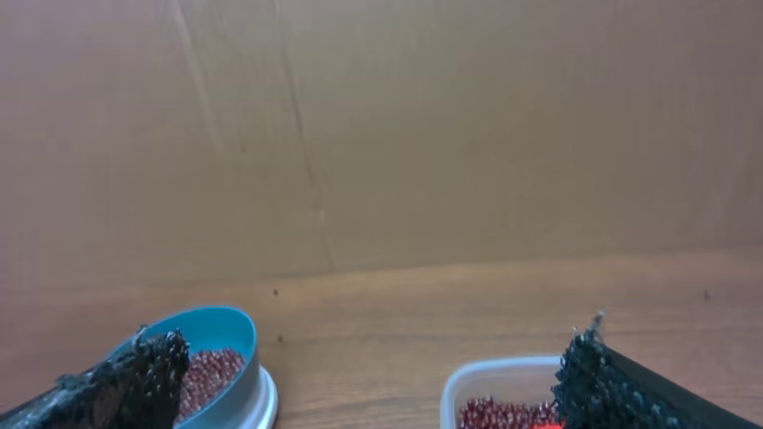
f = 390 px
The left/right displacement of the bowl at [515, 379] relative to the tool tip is 12 centimetres to the right.
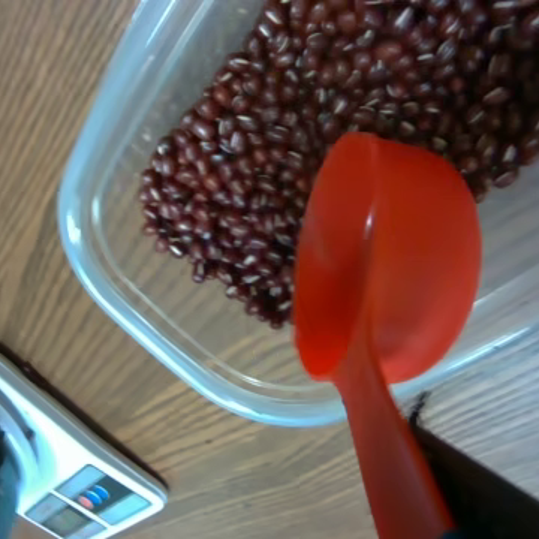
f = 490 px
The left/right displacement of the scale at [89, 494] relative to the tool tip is 8 centimetres to the left.
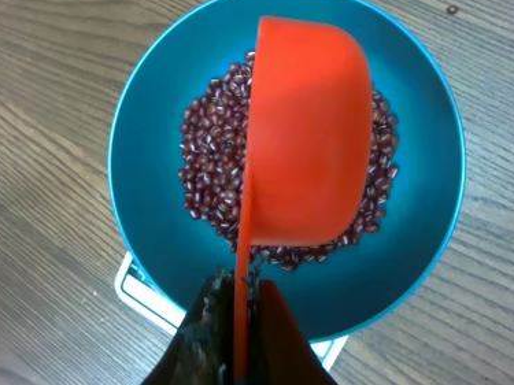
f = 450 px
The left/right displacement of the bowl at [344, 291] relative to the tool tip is 5 centimetres to the right.
